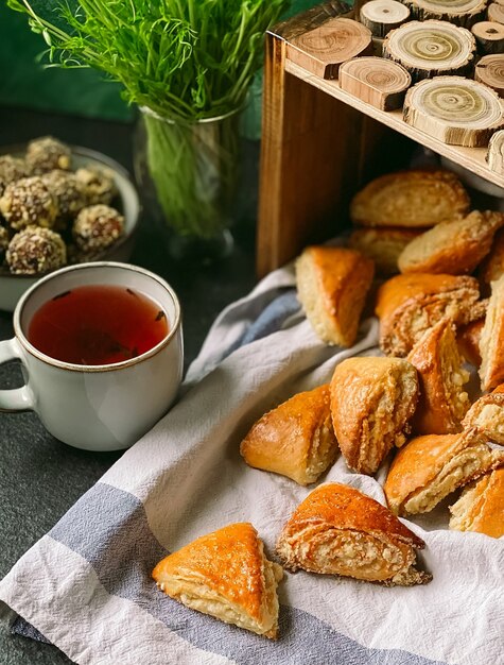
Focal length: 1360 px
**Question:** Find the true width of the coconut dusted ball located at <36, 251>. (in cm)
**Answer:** 3.5 cm

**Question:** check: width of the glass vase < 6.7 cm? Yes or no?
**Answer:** No

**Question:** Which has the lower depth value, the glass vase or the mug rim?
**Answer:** The mug rim

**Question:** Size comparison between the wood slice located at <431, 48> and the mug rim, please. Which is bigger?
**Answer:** The mug rim

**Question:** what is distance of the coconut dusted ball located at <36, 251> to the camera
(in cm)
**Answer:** 78.6 cm

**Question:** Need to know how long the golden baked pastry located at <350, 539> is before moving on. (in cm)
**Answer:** 7.6 cm

